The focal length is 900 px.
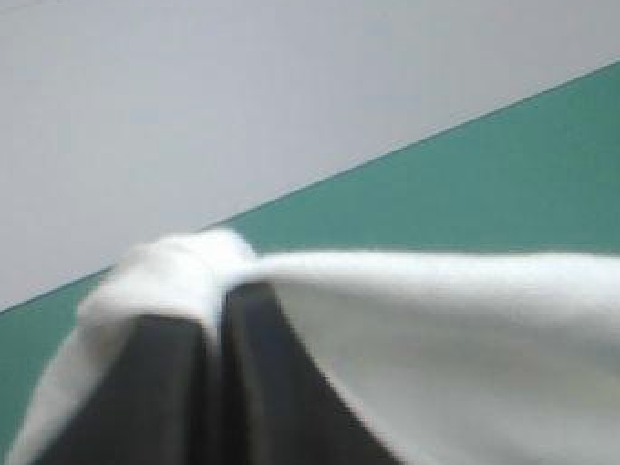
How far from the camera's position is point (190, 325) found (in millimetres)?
104

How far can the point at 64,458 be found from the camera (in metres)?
0.078

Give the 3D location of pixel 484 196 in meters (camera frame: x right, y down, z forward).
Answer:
(0.131, -0.029, 0.708)

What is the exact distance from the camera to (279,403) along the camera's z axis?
3.50 inches

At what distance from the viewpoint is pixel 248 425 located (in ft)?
0.284

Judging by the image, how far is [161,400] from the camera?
0.088 meters

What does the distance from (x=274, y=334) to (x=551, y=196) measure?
640mm

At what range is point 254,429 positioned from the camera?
3.36 inches

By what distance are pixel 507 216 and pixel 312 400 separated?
0.624m

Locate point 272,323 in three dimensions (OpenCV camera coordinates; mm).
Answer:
(-4, 10, 105)

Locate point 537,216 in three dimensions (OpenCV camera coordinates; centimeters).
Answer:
(16.7, -1.4, 69.8)

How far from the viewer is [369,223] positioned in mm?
684

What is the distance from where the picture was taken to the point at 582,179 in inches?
28.58

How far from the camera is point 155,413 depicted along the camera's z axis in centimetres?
8.6

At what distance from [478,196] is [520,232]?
0.042 metres
